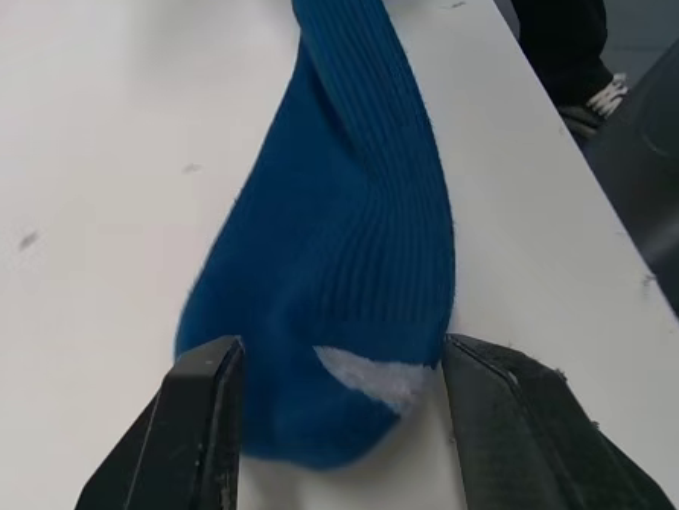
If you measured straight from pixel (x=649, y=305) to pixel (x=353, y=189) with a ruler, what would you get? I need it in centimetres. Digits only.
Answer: 6.3
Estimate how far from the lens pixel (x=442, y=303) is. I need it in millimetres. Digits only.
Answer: 102
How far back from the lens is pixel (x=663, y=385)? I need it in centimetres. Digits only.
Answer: 11.3
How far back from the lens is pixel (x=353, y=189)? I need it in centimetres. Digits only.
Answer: 12.0
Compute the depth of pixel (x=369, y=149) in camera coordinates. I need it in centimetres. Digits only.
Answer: 12.2
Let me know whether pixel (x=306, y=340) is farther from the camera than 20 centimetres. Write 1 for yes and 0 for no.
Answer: 0
